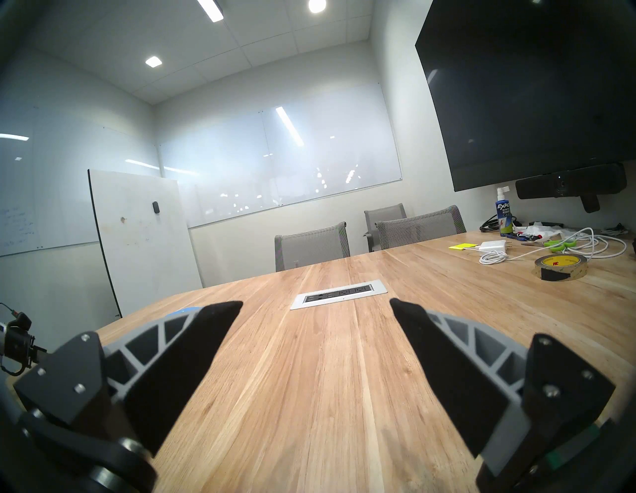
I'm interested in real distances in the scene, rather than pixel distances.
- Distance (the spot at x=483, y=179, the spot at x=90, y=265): 2.99 metres.
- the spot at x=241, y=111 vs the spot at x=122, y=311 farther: The spot at x=241, y=111.
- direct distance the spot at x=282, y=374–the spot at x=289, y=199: 2.80 metres.
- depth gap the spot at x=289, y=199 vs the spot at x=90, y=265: 1.15 metres.
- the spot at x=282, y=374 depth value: 0.33 metres.
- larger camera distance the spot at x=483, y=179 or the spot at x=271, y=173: The spot at x=271, y=173.
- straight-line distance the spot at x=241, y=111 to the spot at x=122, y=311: 2.65 metres.
